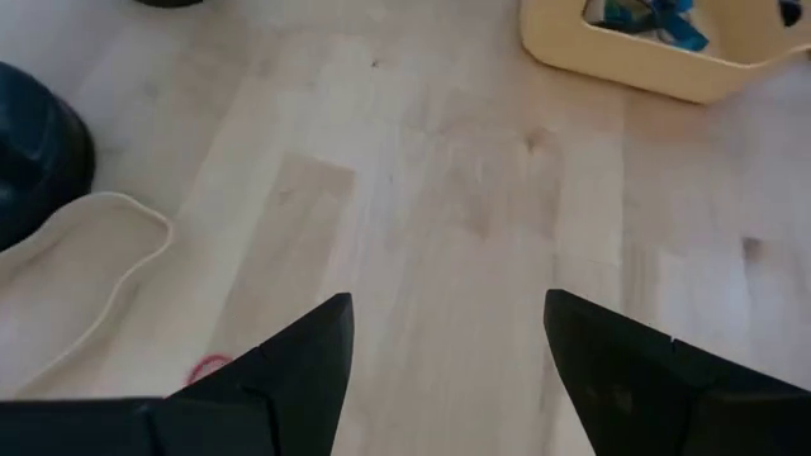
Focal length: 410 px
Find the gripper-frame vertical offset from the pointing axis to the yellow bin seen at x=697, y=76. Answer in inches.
2.4 in up.
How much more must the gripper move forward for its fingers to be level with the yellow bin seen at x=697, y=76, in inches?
Around 9.1 in.
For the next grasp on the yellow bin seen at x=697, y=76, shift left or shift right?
Right.
